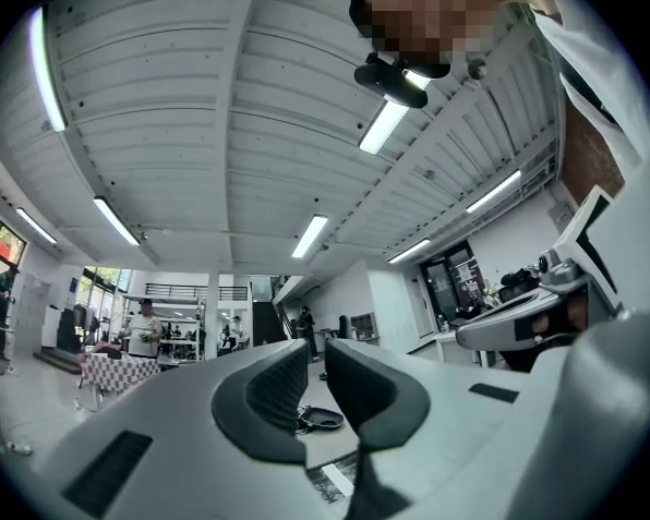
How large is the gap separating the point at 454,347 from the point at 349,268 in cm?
349.2

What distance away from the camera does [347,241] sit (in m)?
3.608

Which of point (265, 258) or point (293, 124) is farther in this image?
point (265, 258)

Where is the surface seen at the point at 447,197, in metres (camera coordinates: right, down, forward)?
(2.422, -1.218, 2.734)

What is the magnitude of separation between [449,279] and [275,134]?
581.7 centimetres

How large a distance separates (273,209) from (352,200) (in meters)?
1.258

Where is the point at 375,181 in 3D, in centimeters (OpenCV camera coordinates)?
(74.1, -113.7, 221.5)

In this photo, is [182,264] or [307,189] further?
[182,264]

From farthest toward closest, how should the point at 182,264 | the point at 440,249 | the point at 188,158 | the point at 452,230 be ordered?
1. the point at 440,249
2. the point at 452,230
3. the point at 182,264
4. the point at 188,158

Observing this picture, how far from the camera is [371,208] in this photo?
99.04 inches

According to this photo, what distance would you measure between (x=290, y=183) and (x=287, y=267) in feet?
9.096

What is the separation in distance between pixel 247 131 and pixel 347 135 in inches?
41.06

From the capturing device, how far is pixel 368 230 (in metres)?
3.400

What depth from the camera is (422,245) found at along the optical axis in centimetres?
337.5

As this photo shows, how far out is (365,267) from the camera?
14.122 ft

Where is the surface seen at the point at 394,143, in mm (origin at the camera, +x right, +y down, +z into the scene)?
(847, -1404, 1672)

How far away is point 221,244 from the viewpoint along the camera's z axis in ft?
9.296

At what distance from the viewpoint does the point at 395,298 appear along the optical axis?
4.333 metres

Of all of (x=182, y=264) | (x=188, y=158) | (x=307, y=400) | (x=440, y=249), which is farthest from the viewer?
(x=440, y=249)

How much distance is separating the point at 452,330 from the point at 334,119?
2.716 meters

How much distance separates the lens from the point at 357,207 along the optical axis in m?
2.696

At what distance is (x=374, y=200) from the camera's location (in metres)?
2.364
